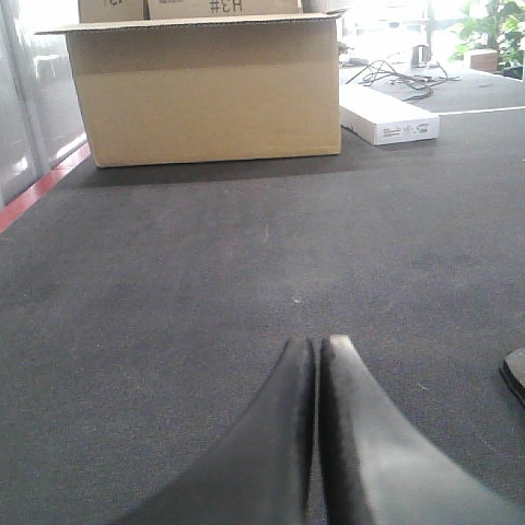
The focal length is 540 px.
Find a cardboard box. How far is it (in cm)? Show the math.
Location: (203, 86)
Edge pixels: (78, 96), (338, 83)
Size in the image = sqrt((338 - 78)^2 + (96 - 83)^2) = 260 px
True size: about 45.4 cm
Distance = focal length * true size / size in the image = 540 * 45.4 / 260 = 94.3 cm
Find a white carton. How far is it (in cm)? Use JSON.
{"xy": [388, 116], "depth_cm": 111.4}
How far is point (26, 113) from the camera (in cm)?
101.7
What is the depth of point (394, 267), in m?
0.568
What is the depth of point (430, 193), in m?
0.789
